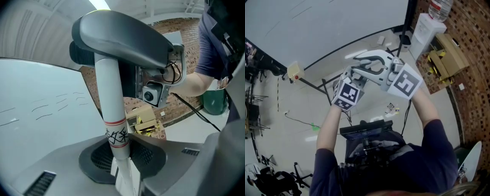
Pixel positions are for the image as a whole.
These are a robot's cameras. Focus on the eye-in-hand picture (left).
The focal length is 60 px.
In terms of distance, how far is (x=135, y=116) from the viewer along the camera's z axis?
1.178m

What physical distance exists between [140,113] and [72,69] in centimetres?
124.7

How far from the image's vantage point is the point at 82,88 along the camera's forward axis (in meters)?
0.705

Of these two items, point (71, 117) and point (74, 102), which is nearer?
point (71, 117)

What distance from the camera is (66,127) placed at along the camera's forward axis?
34.3 cm

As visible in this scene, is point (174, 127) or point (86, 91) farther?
point (174, 127)

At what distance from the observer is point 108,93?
61 mm

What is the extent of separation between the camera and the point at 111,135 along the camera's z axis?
0.069 m

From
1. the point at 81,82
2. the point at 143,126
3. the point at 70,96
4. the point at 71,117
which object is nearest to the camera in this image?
the point at 71,117

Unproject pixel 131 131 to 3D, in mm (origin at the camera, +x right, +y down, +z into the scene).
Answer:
(186, 701, 1242)

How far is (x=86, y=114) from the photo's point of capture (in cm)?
58.7

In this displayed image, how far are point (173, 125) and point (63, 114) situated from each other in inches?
77.76

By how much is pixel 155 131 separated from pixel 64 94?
1.418 meters

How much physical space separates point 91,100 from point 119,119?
31.66 inches

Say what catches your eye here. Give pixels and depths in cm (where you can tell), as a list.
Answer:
- white pole [111,103]: 6.2 cm
- grey handle [123,39]

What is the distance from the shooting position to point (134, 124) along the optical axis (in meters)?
1.208

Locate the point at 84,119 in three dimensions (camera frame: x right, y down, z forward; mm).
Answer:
(-360, 206, 543)

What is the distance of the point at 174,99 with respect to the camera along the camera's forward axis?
4.053 feet
